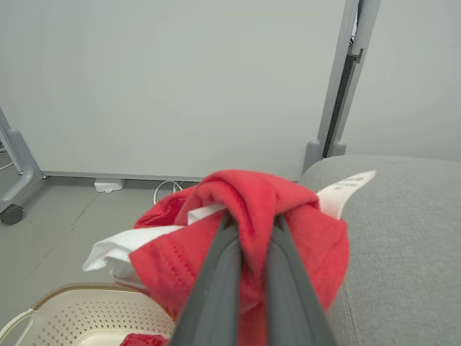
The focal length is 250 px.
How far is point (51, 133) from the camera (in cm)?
74.0
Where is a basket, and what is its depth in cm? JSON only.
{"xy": [71, 312], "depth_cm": 44.9}
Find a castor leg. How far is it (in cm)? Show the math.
Location: (10, 212)
Edge pixels: (2, 222), (22, 207)
Size in pixels = √((22 − 2)² + (222 − 207)²) = 25 px
Physical size ≈ 6.9 cm
Depth = focal length × physical size ÷ size in pixels = 250 × 6.9 ÷ 25 = 69.0 cm
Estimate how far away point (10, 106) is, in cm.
68.7
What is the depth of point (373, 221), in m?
0.322
